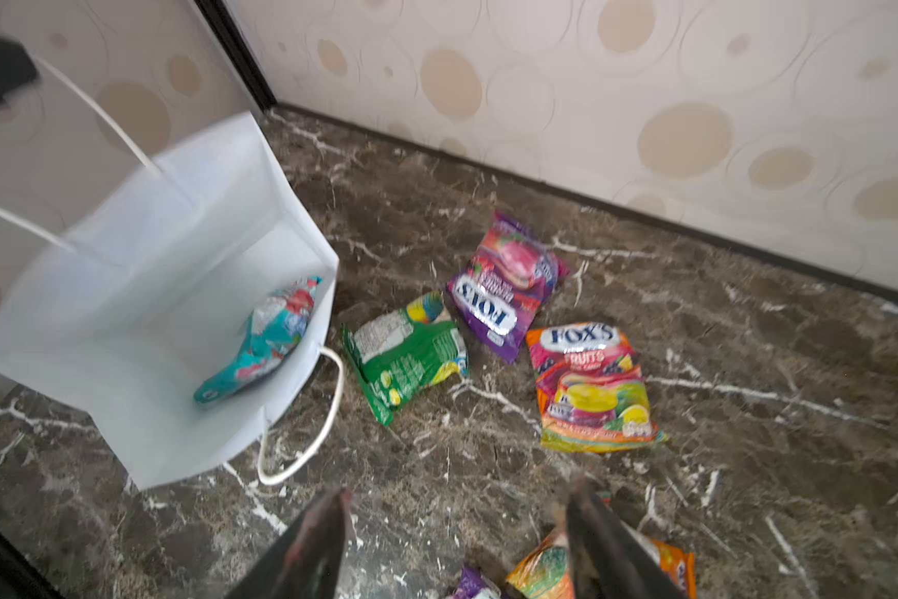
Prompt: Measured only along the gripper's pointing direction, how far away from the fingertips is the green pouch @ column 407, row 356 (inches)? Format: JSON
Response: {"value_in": 11.2}

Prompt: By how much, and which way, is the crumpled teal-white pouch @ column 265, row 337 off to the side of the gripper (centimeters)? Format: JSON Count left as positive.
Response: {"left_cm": 17.4}

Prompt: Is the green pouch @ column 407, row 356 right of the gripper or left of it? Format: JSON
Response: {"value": "left"}

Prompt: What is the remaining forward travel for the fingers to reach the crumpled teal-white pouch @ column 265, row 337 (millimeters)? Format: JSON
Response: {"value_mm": 206}

